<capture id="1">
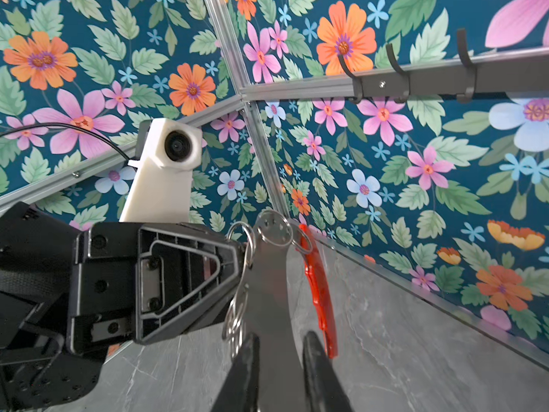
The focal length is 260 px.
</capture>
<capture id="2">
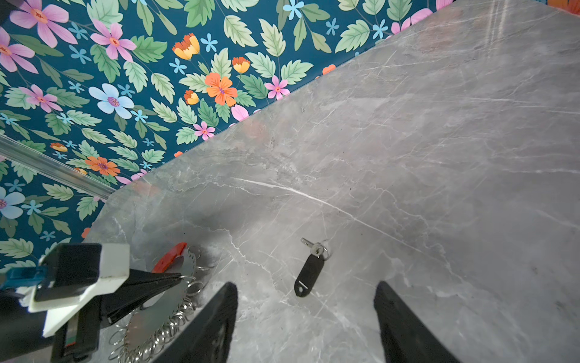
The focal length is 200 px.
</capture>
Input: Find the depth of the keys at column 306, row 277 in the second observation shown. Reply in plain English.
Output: The z-distance from the camera to the keys at column 306, row 277 in the second observation shown is 0.235 metres.
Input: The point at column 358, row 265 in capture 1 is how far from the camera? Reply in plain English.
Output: From where the picture was taken, the point at column 358, row 265 in capture 1 is about 0.626 metres away.
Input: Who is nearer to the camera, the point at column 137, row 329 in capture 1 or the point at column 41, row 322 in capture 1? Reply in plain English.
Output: From the camera's viewpoint, the closer of the point at column 137, row 329 in capture 1 and the point at column 41, row 322 in capture 1 is the point at column 137, row 329 in capture 1.
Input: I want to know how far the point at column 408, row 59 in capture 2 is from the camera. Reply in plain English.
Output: Along the camera's viewing axis, the point at column 408, row 59 in capture 2 is 0.350 metres out.
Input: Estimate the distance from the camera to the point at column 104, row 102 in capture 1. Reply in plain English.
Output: Relative to the camera, the point at column 104, row 102 in capture 1 sits at a depth of 0.559 metres.
